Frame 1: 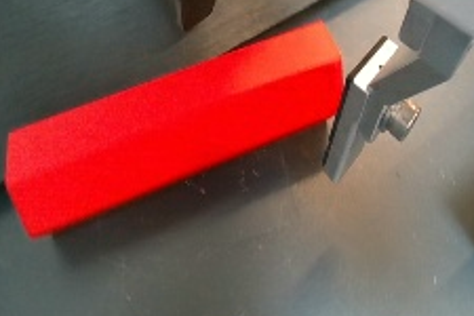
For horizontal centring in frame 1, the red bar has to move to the right.
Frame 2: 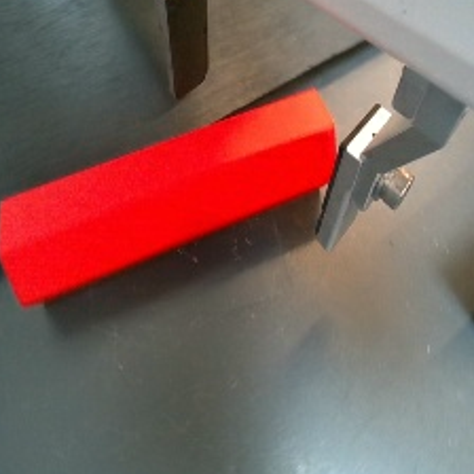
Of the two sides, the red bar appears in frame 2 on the left.
